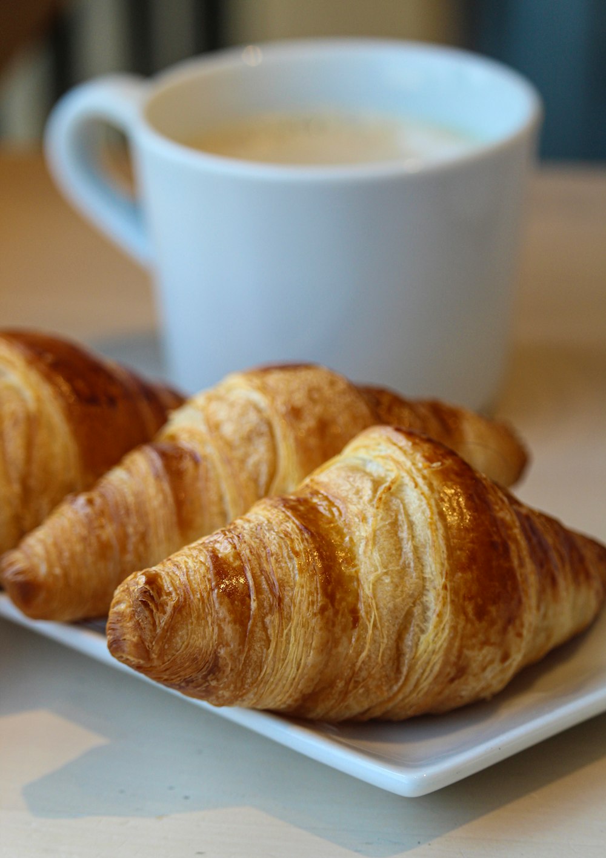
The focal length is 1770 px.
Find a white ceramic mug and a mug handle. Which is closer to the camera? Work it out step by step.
White ceramic mug: pixel (317, 221), depth ≈ 40.6 cm
Mug handle: pixel (86, 157), depth ≈ 48.1 cm
Comparison: 40.6 < 48.1
Closer: white ceramic mug
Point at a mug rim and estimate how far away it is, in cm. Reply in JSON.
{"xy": [335, 170], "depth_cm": 40.3}
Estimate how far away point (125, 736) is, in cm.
34.1
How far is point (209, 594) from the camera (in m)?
0.316
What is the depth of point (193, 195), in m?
0.414
